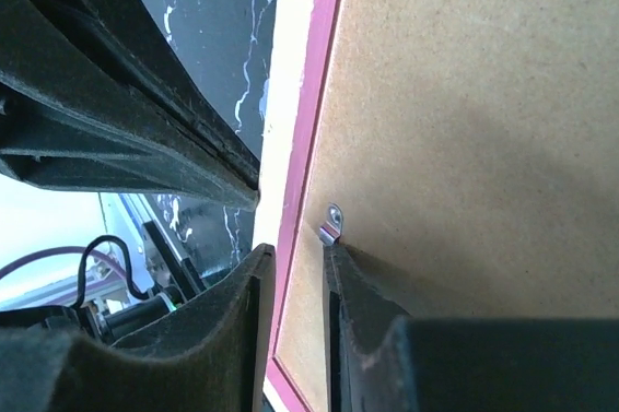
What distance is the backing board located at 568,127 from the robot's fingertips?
9.0 cm

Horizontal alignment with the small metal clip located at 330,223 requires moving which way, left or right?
Right

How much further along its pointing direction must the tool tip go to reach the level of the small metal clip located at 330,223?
0.7 cm

